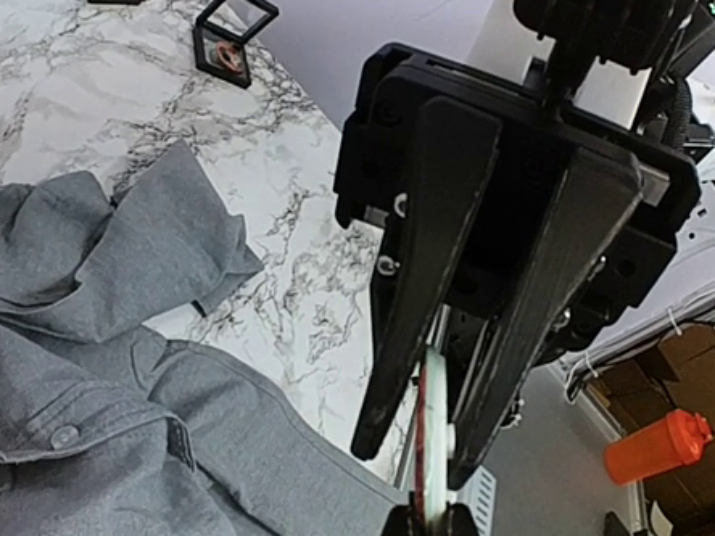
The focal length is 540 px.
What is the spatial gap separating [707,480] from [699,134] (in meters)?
2.996

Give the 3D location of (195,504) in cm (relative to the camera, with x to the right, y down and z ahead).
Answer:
(-6.5, 9.1, 19.2)

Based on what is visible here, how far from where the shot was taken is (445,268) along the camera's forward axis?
0.104 meters

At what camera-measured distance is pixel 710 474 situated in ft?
7.720

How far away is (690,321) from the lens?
704 mm

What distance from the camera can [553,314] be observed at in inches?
3.99

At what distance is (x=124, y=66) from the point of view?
44.8 cm

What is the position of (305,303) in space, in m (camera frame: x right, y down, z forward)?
(-0.046, 0.031, 0.478)

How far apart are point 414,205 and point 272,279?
0.363 meters

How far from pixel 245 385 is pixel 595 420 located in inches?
26.84

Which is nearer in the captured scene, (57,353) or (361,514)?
(57,353)

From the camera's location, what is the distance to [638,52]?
0.317 feet

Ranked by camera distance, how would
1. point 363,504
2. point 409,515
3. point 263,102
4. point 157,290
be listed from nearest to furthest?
point 409,515 → point 157,290 → point 363,504 → point 263,102

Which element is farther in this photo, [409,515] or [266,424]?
[266,424]

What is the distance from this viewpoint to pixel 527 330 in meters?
0.100

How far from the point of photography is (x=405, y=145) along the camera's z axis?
142 millimetres

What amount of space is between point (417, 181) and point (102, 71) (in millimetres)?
422

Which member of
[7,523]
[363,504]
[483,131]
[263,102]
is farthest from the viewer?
[263,102]

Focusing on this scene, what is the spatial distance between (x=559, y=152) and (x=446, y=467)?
3.11 inches

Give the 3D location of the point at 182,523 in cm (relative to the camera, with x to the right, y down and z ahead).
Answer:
(-6.5, 9.1, 17.5)

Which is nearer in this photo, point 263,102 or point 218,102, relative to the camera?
point 218,102

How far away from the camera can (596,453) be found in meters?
0.766

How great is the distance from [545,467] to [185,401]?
1.590ft
